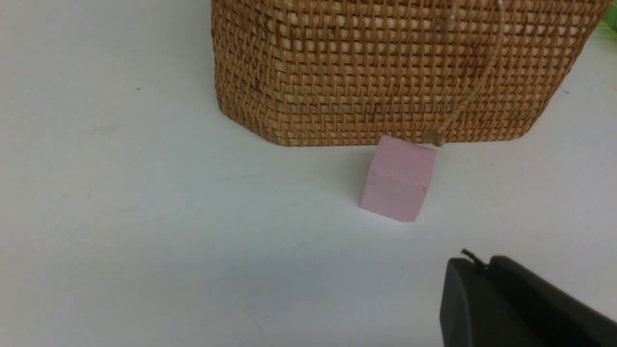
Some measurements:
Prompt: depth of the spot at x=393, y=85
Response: About 275 millimetres from the camera.

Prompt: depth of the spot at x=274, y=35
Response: About 244 millimetres from the camera.

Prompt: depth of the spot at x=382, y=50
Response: About 257 millimetres from the camera.

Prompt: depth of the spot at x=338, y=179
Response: About 287 millimetres from the camera.

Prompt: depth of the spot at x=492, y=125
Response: About 316 millimetres from the camera.

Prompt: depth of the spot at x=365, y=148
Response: About 311 millimetres from the camera.

